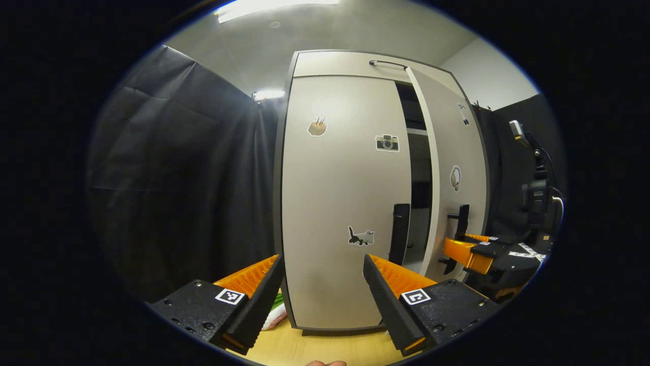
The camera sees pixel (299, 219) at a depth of 279 millimeters.
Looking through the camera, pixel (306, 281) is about 279 millimeters away.
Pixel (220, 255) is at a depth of 571 millimeters.
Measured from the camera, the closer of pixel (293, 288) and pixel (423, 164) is pixel (293, 288).
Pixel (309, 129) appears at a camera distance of 281 millimeters.
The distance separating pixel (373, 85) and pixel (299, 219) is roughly 353 millimeters.
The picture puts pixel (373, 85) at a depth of 281 millimeters.
